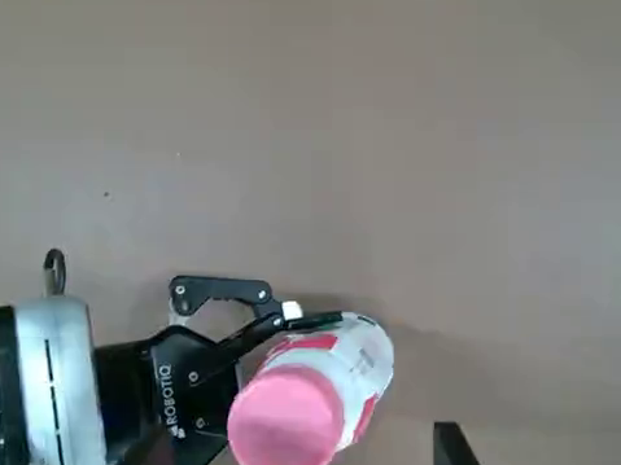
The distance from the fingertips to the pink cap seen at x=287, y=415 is 0.021 meters.
